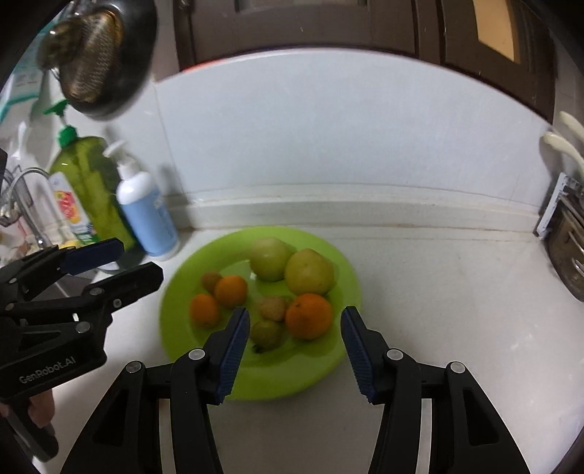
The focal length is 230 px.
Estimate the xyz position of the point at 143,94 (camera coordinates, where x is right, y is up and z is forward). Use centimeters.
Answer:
(-21.6, 22.2, 20.7)

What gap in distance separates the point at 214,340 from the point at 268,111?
26.1 cm

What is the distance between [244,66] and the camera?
0.20 m

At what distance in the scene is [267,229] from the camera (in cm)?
30.6

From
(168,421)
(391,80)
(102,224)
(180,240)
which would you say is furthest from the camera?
(180,240)

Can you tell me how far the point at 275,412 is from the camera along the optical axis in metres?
0.16

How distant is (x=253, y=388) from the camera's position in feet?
0.53

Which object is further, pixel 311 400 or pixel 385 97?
pixel 385 97

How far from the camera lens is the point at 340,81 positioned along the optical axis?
0.21 meters

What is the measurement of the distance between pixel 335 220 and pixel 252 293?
0.16 meters

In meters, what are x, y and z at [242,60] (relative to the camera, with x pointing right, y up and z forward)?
(-0.063, 0.226, 0.191)

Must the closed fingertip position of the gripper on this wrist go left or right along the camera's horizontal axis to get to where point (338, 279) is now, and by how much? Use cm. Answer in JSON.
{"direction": "right", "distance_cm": 4.6}

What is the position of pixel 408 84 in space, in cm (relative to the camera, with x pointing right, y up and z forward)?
(13.9, 20.5, 19.4)

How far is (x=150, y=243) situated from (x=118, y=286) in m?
0.22

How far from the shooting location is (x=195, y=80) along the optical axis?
8.06 inches

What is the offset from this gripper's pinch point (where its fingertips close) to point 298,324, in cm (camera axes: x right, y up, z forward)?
(0.2, -2.7, 5.7)

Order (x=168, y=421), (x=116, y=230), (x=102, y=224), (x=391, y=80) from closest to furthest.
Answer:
1. (x=168, y=421)
2. (x=391, y=80)
3. (x=102, y=224)
4. (x=116, y=230)

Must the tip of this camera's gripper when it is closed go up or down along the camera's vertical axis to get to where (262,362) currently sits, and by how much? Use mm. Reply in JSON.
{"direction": "down", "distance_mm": 65}

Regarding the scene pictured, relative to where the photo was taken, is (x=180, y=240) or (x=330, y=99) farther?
(x=180, y=240)

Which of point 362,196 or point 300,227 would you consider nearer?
point 362,196

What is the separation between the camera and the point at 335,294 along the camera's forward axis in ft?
0.75

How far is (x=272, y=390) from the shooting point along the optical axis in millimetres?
158

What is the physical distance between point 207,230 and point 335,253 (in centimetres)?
21.7

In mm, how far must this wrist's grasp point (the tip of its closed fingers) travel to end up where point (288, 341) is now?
88

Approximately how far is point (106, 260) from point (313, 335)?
18.7cm

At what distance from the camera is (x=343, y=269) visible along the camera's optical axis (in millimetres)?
247

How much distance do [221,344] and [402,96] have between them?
308 millimetres
